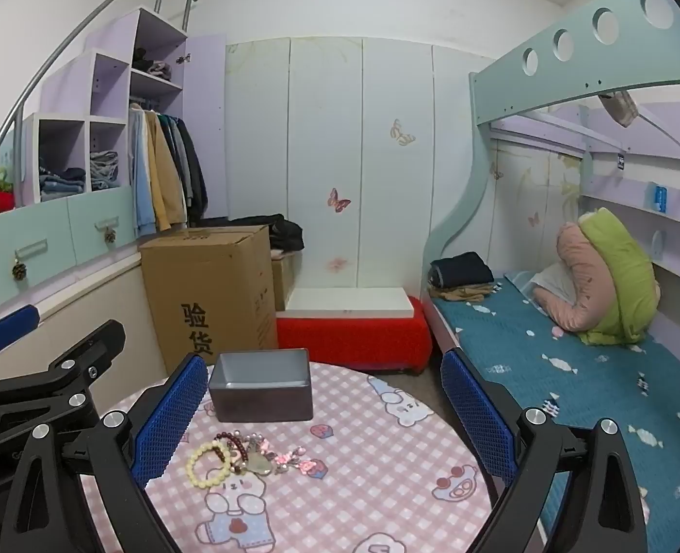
What's the camera depth reading for pixel x=392, y=58? In meters, please. Answer in JSON.
Answer:
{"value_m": 1.32}
How far does the camera sit from pixel x=482, y=237? In meters, please. Answer in JSON.
Answer:
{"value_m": 1.64}
If I'm looking through this camera, how far away is pixel x=154, y=338? In meters, please. Answer in JSON.
Answer:
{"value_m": 1.07}
Which is farther from the spot the photo was taken from, pixel x=187, y=74 or pixel x=297, y=500? Answer in JSON.
Answer:
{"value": "pixel x=187, y=74"}
Which one is deeper in the image, pixel x=175, y=232 or pixel x=437, y=132? Answer in JSON.
Answer:
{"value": "pixel x=437, y=132"}
